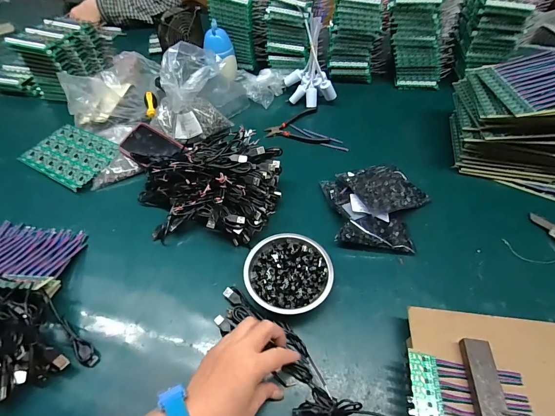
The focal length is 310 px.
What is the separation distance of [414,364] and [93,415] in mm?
394

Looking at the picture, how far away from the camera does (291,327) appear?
43.4 centimetres

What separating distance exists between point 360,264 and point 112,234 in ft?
1.434

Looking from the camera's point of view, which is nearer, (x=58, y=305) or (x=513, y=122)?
(x=58, y=305)

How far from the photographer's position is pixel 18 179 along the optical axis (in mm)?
645

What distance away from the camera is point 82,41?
818mm

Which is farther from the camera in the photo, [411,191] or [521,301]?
[411,191]

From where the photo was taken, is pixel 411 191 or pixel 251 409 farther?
pixel 411 191

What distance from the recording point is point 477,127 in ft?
1.900

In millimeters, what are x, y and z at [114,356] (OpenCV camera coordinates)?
(-219, 200, 417)

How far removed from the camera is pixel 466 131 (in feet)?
1.977

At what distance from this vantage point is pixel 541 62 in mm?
569

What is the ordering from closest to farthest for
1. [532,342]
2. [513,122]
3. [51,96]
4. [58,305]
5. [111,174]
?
[532,342] < [58,305] < [513,122] < [111,174] < [51,96]

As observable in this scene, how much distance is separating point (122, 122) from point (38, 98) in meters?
0.322

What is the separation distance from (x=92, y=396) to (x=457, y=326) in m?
0.473

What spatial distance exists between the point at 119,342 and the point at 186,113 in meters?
0.454

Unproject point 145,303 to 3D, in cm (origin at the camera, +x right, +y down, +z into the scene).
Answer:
(-20.1, 14.5, 47.0)

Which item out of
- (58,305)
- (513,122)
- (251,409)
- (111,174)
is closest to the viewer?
(251,409)

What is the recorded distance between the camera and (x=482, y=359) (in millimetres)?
367

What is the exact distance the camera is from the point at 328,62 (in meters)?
0.836

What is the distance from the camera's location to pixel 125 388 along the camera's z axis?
0.392 m

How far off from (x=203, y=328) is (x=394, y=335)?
0.273m

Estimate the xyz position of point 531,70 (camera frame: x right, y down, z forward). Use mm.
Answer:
(461, -250, 564)
